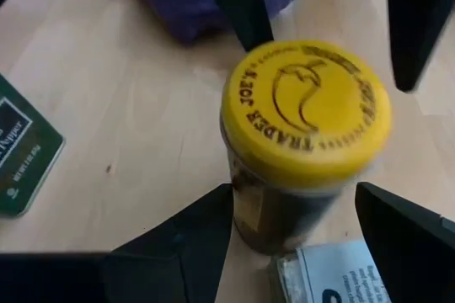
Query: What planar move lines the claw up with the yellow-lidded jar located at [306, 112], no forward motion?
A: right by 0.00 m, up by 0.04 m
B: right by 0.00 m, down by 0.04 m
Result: A
